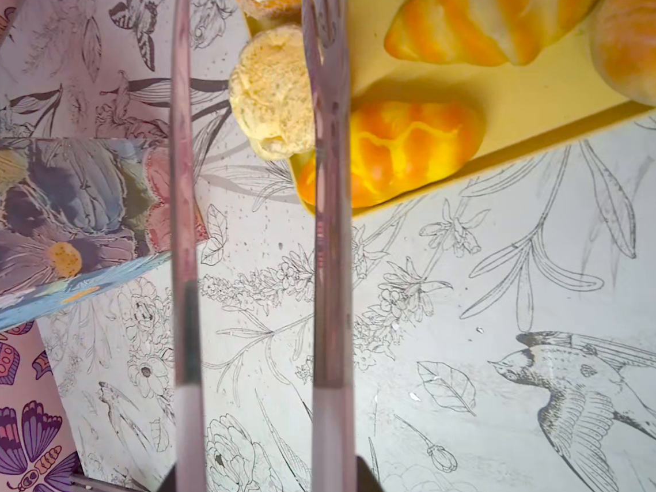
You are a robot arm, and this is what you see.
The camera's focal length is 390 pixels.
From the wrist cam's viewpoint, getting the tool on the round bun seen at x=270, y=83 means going up.
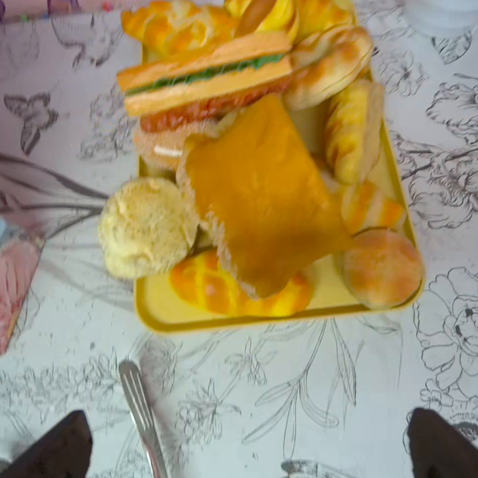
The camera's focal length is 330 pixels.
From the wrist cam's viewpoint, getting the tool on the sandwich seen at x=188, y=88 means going up.
